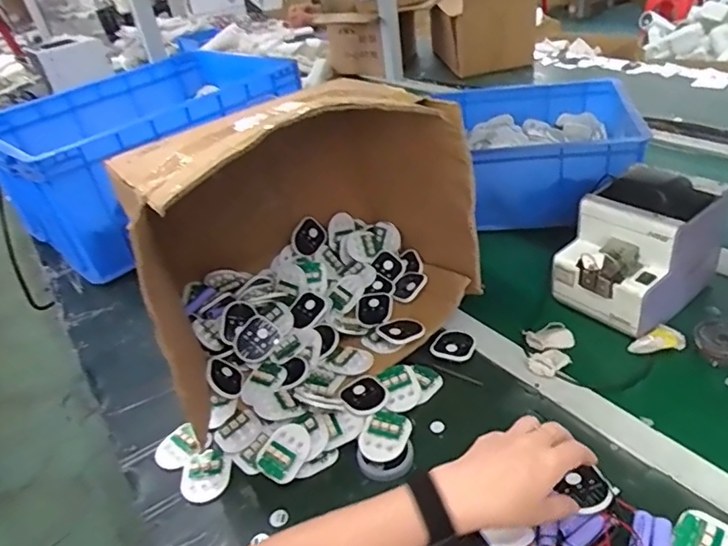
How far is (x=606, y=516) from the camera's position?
45.3 cm

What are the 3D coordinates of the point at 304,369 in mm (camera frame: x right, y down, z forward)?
(-73, 118, 654)

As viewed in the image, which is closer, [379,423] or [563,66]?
[379,423]

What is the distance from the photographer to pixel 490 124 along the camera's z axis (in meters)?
1.010

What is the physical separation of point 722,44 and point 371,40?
3.735 feet

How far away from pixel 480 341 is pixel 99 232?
642 millimetres

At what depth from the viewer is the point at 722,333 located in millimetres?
594

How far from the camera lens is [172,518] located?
0.532 meters

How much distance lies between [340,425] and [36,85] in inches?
64.73

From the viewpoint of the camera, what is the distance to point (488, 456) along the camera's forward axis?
0.412 m

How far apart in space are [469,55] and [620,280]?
1142 millimetres

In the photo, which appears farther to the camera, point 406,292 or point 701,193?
point 406,292

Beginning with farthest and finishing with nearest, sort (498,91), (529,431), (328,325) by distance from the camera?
(498,91), (328,325), (529,431)

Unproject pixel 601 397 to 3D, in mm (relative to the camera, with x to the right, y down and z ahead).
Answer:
(250, 131, 563)

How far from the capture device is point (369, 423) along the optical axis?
1.861ft

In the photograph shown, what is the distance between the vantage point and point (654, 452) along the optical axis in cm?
51.1

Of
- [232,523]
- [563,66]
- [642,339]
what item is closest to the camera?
[232,523]

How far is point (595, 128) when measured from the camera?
0.950 m

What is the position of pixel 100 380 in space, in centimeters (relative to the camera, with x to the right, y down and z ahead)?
(-36.6, 14.9, 74.2)

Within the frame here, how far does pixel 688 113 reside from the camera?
1292mm

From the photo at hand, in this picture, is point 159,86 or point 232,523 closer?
point 232,523

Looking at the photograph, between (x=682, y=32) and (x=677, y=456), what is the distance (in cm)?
181.1

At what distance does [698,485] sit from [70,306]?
0.891 meters
